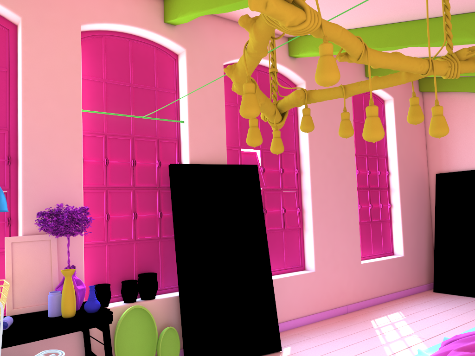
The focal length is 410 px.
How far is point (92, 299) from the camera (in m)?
3.46
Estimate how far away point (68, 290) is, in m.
3.34
